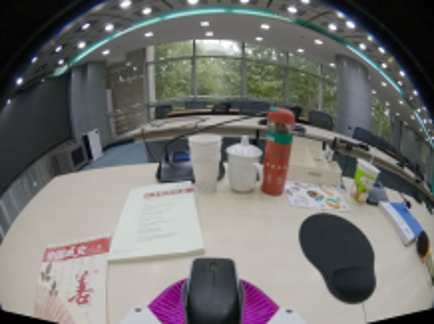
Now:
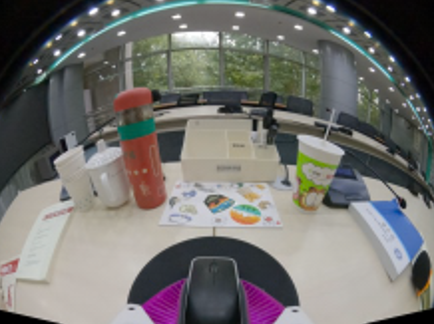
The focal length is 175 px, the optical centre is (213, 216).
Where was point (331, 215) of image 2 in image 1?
[370, 208]
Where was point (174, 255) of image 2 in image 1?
[312, 222]
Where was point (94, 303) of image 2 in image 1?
[276, 255]
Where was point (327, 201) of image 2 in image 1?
[368, 200]
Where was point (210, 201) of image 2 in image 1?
[311, 194]
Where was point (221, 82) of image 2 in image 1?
[244, 92]
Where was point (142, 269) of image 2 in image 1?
[300, 229]
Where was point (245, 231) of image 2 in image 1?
[337, 212]
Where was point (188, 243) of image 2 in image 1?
[316, 216]
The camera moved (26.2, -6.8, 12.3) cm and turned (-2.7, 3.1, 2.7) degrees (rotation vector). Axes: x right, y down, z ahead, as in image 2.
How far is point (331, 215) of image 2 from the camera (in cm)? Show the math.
Match in image 1: (370, 208)
Lens distortion: too large to triangulate
Depth by eye ≈ 30.2 cm
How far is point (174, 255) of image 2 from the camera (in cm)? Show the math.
Match in image 1: (312, 222)
Lens distortion: too large to triangulate
Depth by eye ≈ 23.9 cm
